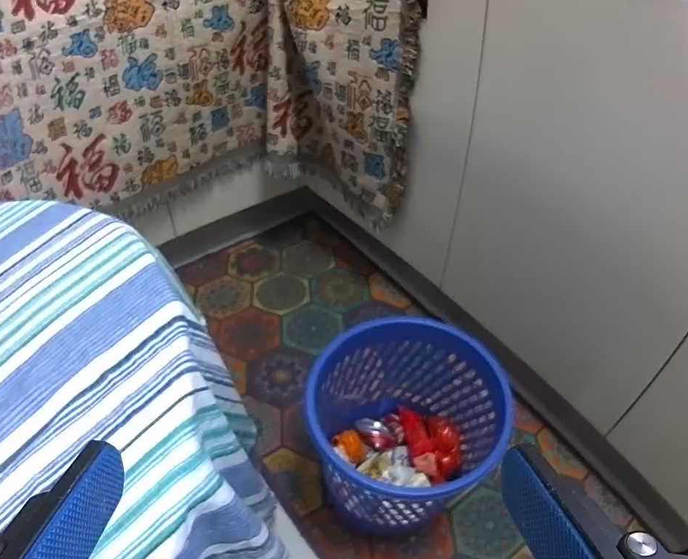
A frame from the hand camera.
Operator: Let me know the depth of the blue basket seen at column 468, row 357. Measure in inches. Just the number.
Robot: 24.5
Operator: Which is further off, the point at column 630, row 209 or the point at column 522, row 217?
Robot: point at column 522, row 217
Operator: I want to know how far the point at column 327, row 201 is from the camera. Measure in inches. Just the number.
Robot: 47.8
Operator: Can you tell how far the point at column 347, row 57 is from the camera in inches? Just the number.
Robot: 30.6
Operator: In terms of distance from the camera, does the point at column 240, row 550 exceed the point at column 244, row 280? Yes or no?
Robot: No
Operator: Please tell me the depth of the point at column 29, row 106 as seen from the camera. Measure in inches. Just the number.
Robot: 25.5
